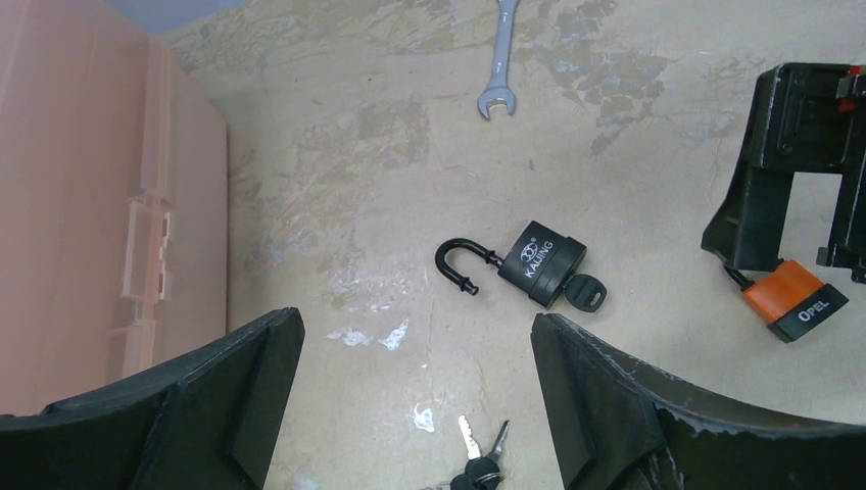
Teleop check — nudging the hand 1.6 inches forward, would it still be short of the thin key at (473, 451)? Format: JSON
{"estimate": false}

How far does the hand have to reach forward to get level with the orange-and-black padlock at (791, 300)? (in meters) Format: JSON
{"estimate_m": 0.089}

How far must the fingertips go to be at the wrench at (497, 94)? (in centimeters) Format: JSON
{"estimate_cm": 32.4}

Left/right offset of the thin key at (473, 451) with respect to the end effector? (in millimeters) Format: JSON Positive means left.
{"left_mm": -33}

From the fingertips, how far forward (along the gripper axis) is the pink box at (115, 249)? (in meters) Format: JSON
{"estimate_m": 0.113}

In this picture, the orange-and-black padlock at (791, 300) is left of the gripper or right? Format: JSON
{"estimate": "right"}

